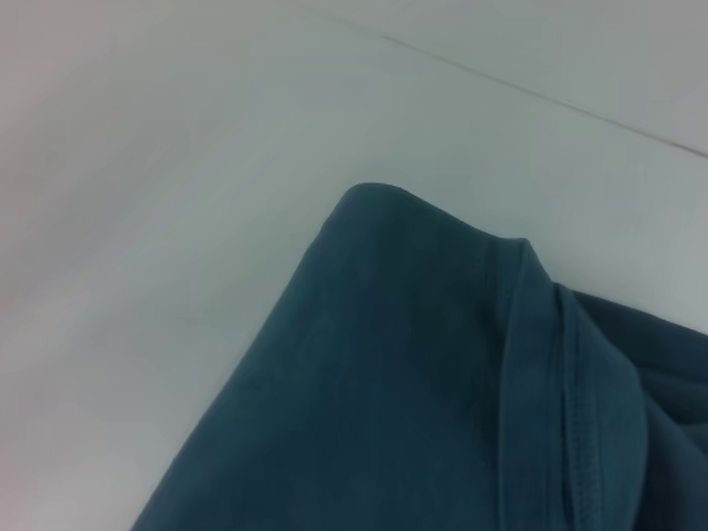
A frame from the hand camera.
Tell me the distance from the viewpoint to point (341, 134).
[a] 52.7 cm
[b] 36.9 cm
=> b
point (166, 333) or point (589, 61) nearer to camera
[a] point (166, 333)
[b] point (589, 61)
=> a
At what distance from the camera does point (231, 416) appear?
[a] 14.5 cm
[b] 28.5 cm
=> b
Please report the distance between the lens and point (437, 362).
[a] 10.4 cm
[b] 20.5 cm
[c] 14.6 cm
[d] 28.8 cm
=> d
Roughly how far is point (341, 134) from point (445, 264) in the actual scene?
[a] 17.8 cm
[b] 12.6 cm
[c] 9.0 cm
=> c
